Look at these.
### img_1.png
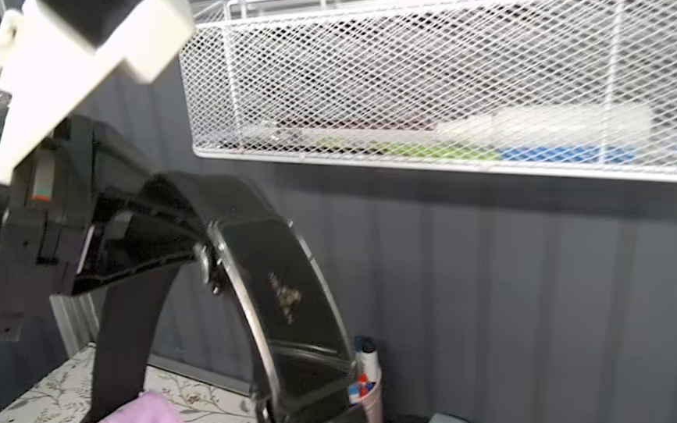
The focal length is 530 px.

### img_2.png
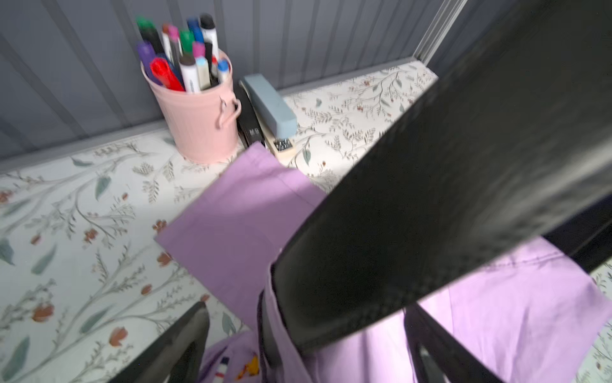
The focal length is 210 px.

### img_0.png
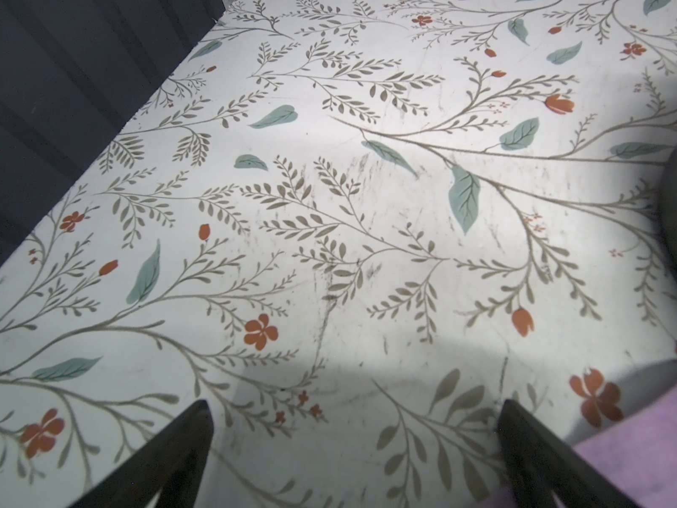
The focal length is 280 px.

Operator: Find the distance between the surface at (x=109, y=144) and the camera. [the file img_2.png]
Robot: I'd say 0.303 m.
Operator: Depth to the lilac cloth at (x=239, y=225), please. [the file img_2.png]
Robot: Looks like 0.280 m.
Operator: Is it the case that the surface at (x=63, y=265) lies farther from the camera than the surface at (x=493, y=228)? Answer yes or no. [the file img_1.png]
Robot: no
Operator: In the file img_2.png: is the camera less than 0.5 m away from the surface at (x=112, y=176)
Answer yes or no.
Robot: yes
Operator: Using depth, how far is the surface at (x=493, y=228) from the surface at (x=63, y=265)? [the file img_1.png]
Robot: Estimated: 0.415 m.
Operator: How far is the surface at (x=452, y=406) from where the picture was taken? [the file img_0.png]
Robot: About 0.099 m.
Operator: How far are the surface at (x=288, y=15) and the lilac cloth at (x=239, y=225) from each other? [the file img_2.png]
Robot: Somewhere around 0.329 m.
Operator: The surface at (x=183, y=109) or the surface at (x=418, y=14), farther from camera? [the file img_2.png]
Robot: I think the surface at (x=418, y=14).
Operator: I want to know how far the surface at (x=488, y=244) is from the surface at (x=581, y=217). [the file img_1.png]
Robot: Looks like 0.082 m.
